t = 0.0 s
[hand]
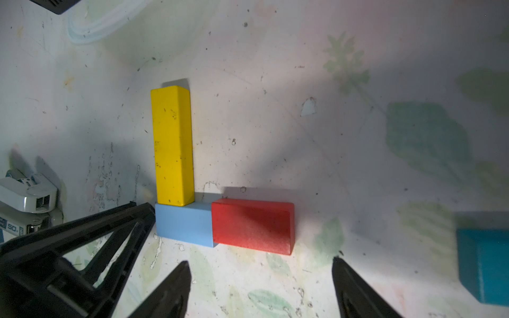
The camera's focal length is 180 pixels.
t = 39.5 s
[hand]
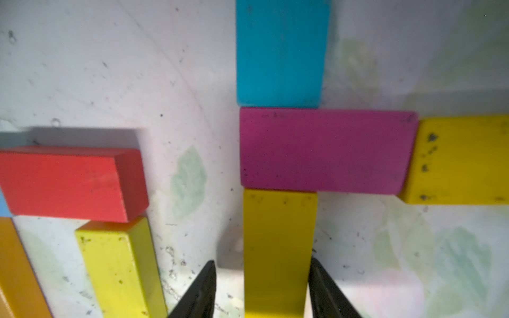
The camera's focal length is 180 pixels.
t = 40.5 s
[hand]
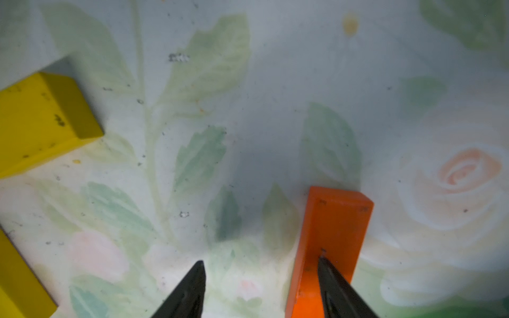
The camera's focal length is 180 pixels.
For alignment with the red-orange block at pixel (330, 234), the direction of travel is right.
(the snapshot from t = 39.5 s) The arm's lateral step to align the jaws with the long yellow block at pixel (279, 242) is 1 centimeter right.
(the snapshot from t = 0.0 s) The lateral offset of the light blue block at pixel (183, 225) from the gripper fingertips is 6 centimeters left.
